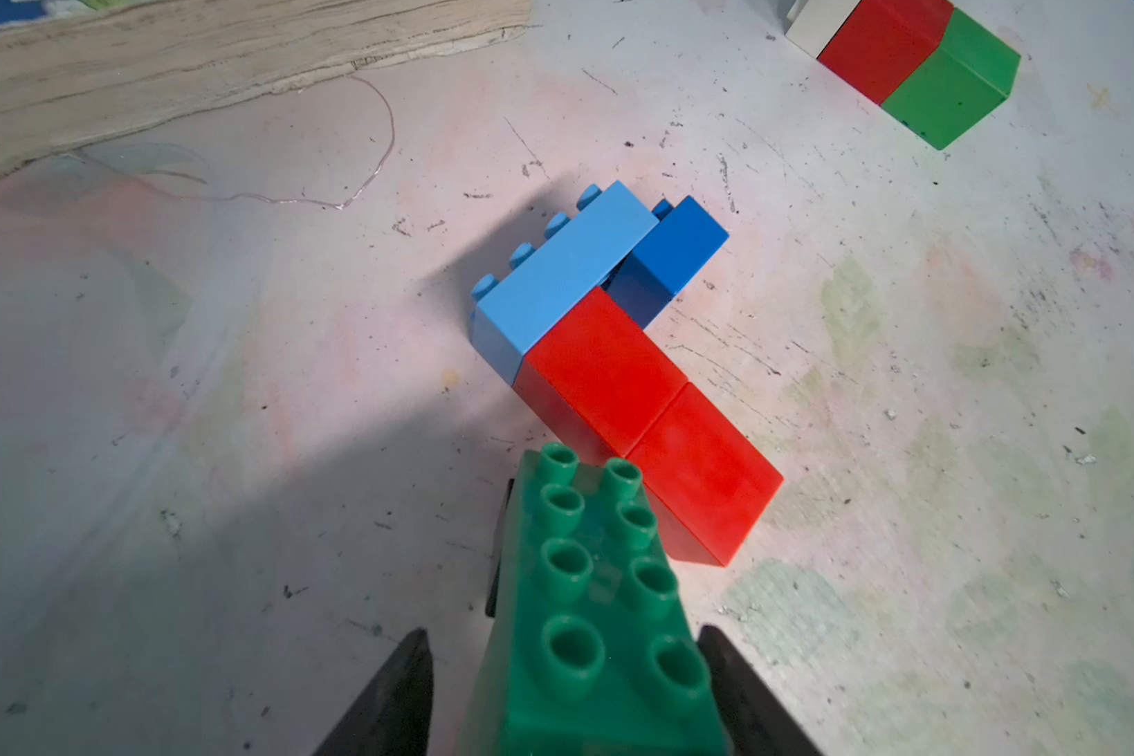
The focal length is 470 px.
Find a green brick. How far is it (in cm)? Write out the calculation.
Position in the image: (958, 86)
Endpoints: (924, 61), (990, 111)
Apparent span = √((990 - 924)² + (111 - 61)²) = 83 px
Actual span ≈ 3.7 cm
Depth = focal length · actual span / apparent span = 470 · 3.7 / 83 = 21.0 cm
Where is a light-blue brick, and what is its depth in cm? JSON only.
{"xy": [515, 313], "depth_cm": 12.9}
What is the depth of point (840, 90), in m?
0.228
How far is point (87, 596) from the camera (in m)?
0.119
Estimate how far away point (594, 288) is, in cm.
13.7
